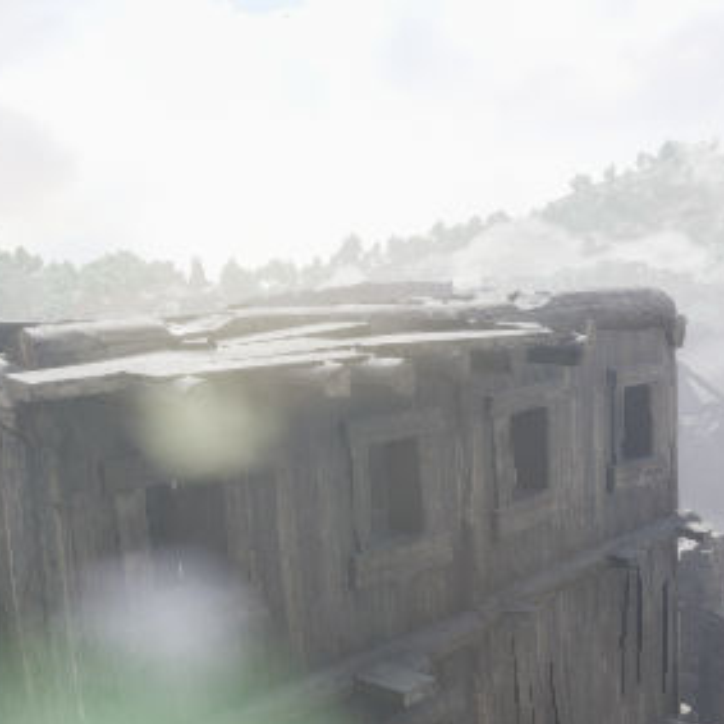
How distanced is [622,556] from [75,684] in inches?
277

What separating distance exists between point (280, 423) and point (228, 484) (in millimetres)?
729

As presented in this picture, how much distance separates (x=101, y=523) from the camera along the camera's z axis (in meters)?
5.11

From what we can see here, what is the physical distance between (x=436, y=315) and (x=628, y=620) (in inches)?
199

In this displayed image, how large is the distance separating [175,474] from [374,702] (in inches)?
122

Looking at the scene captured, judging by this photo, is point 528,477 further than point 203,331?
Yes

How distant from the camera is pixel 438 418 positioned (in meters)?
7.85

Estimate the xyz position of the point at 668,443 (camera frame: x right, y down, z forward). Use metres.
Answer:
(3.80, 1.16, 11.52)

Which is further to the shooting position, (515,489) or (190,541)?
(190,541)

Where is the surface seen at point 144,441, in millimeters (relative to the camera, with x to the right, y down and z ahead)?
(-1489, 537, 5446)

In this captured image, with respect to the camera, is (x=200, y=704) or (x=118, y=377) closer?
(x=118, y=377)

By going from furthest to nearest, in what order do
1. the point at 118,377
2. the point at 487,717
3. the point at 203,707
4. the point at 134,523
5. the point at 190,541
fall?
1. the point at 190,541
2. the point at 487,717
3. the point at 203,707
4. the point at 134,523
5. the point at 118,377

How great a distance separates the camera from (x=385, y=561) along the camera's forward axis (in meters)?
7.16

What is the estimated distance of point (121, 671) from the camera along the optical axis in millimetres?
5091

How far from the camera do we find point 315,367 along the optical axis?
5.17 m

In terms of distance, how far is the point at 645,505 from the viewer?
11.1 m

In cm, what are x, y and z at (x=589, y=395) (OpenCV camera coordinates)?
(245, 46, 1001)

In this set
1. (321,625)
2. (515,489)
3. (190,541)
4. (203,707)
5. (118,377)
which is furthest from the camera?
(190,541)

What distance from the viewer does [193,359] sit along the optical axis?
5065 mm

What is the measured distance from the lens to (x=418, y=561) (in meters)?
7.50

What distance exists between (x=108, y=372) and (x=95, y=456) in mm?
844

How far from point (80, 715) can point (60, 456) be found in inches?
66.5

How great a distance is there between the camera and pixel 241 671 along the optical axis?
593 centimetres
